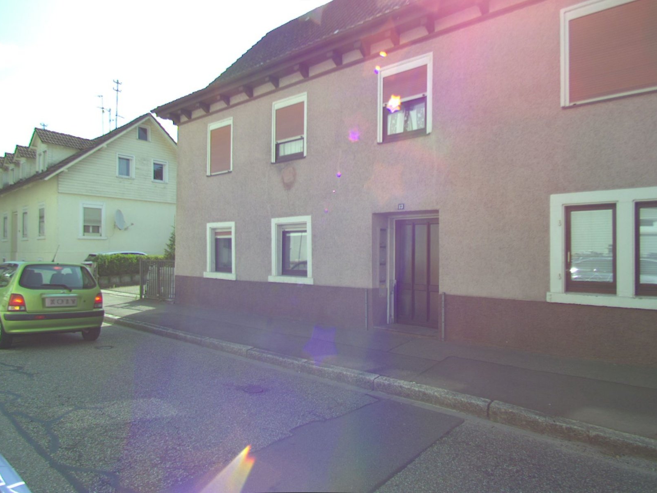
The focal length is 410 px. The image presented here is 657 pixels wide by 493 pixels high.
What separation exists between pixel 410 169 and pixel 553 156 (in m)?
2.21

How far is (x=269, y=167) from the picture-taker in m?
9.53

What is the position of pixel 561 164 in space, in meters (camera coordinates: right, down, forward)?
(3.31, -1.13, 6.01)

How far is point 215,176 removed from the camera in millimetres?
10836

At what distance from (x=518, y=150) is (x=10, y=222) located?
93.0 feet

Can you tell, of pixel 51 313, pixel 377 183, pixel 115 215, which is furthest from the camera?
pixel 115 215

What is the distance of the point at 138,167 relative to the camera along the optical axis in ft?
70.9

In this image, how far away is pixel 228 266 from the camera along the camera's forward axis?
11265 mm

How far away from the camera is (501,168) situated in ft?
21.2

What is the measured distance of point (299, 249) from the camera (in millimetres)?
10025

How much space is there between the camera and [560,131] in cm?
601

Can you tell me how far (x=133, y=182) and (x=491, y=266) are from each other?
20.0m

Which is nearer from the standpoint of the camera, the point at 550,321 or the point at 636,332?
the point at 636,332

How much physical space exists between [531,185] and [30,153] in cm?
2515

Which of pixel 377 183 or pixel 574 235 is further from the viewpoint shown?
pixel 377 183

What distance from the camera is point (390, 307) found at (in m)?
8.13

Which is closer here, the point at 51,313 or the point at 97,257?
the point at 51,313

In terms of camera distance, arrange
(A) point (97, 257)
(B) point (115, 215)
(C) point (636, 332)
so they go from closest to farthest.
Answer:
1. (C) point (636, 332)
2. (A) point (97, 257)
3. (B) point (115, 215)

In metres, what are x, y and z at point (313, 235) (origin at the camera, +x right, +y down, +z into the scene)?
(-0.34, -0.23, 8.81)

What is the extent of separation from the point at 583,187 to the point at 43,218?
2285 centimetres

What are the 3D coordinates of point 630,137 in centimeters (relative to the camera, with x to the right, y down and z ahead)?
(392, -137, 554)

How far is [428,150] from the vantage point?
720cm

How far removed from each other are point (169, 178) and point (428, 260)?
59.7ft
